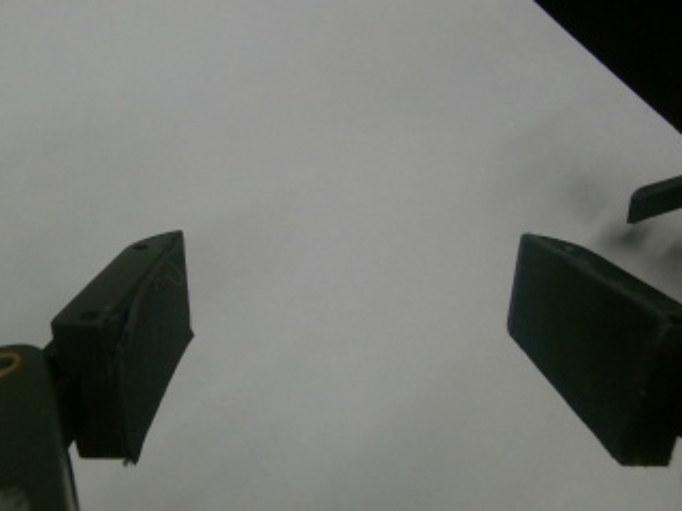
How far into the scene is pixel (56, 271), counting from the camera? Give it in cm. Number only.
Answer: 18.6
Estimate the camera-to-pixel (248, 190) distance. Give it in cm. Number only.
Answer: 24.4
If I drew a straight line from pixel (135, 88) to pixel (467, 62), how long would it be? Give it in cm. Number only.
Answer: 27.0
